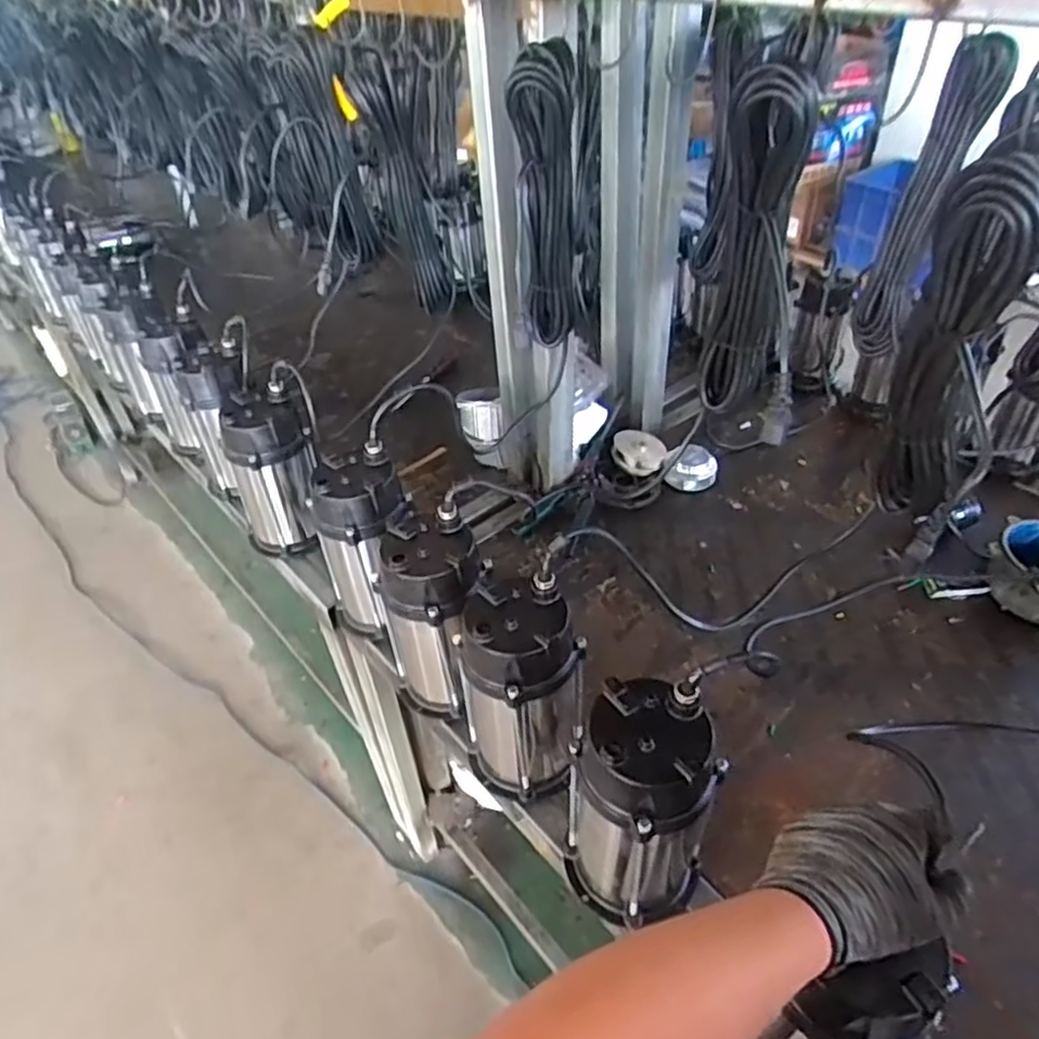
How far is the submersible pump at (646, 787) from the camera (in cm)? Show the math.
Endpoints: (688, 680), (626, 928)
Physical size ~ 25.0 cm
Size in the image = sqrt((688 - 626)**2 + (928 - 680)**2) = 256 px
Focal length ~ 730 px
Depth = focal length * physical size / size in the image = 730 * 25.0 / 256 = 71.3 cm
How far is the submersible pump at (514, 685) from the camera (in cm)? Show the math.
Endpoints: (524, 575), (515, 798)
Physical size ~ 25.5 cm
Size in the image = sqrt((524 - 515)**2 + (798 - 575)**2) = 223 px
Depth = focal length * physical size / size in the image = 730 * 25.5 / 223 = 83.5 cm
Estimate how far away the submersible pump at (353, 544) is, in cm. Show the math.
Endpoints: (363, 452), (363, 634)
Physical size ~ 25.5 cm
Size in the image = 634 - 452 = 182 px
Depth = focal length * physical size / size in the image = 730 * 25.5 / 182 = 102.3 cm
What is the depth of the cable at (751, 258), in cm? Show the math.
Endpoints: (780, 59), (733, 408)
Physical size ~ 34.5 cm
Size in the image = sqrt((780 - 733)**2 + (408 - 59)**2) = 352 px
Depth = focal length * physical size / size in the image = 730 * 34.5 / 352 = 71.5 cm
